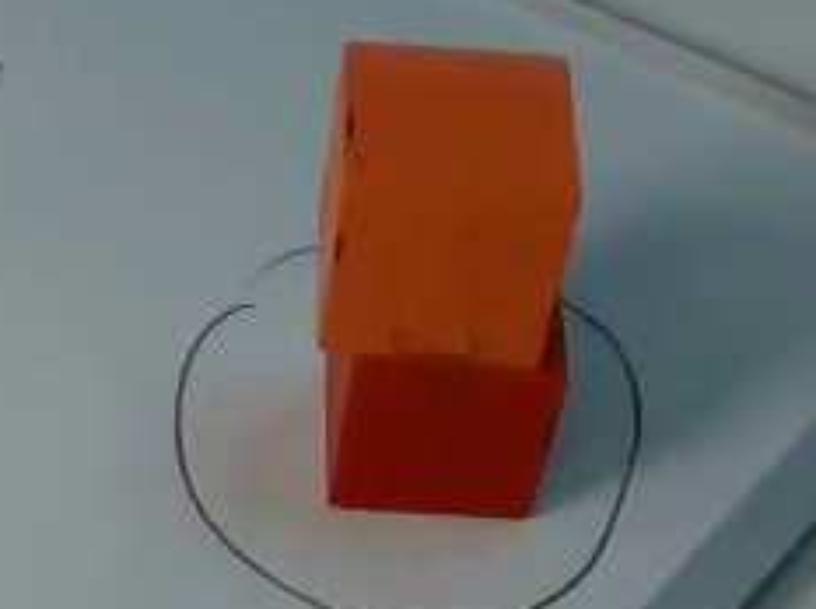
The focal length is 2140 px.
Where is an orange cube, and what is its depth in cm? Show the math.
Position in the image: (453, 162)
Endpoints: (441, 350), (460, 50)
Apparent span = √((460 - 441)² + (350 - 50)²) = 301 px
Real span ≈ 6.6 cm
Distance = focal length · real span / apparent span = 2140 · 6.6 / 301 = 46.9 cm
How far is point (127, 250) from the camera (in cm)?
58.5
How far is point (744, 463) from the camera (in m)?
0.54
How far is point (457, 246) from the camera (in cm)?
45.6
